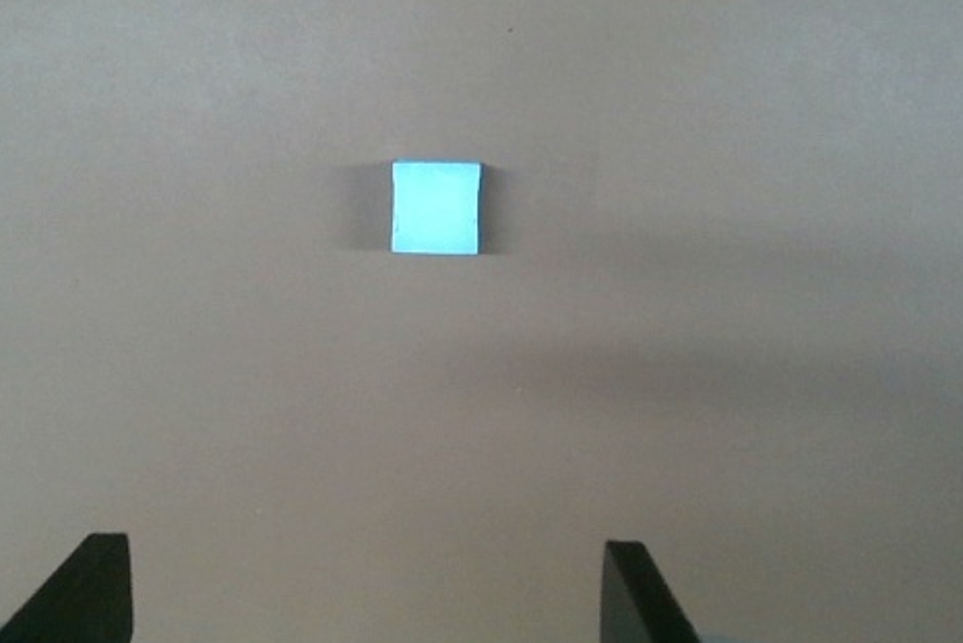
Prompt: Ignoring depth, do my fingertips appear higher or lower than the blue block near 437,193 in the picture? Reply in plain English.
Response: The fingertips are lower in the picture.

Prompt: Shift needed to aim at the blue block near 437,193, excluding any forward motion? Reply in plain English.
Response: Correction is 2.3 cm right and 9.0 cm up.

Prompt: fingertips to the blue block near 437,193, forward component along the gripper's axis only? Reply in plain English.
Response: 39.1 cm from the fingertips.

